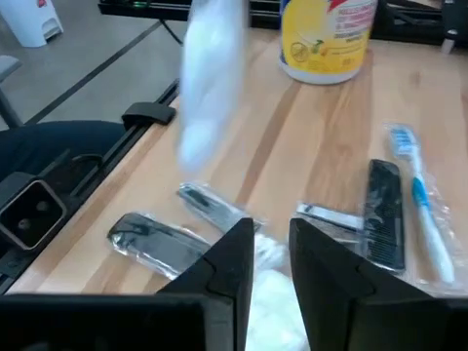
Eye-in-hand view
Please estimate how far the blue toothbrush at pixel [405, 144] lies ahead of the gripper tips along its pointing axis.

19.0 cm

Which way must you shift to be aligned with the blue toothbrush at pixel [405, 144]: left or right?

right

